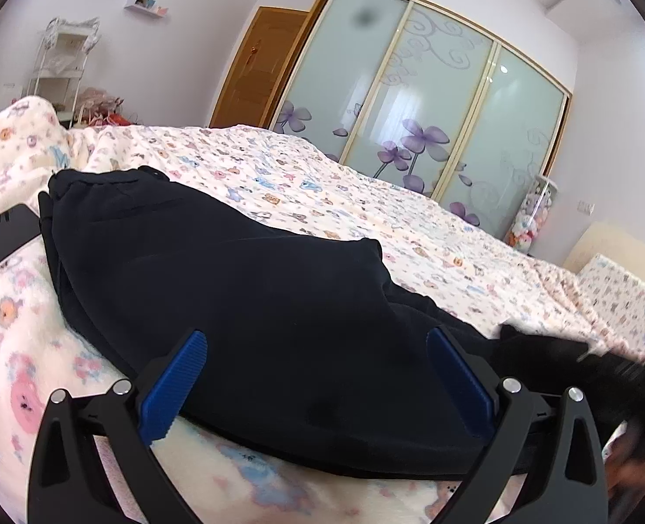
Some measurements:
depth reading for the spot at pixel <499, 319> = 39.1 centimeters
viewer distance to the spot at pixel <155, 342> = 11.2 centimeters
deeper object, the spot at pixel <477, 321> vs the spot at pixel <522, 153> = the spot at pixel <522, 153>
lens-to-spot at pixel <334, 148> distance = 213.0 centimeters
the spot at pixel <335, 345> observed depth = 15.8 centimeters
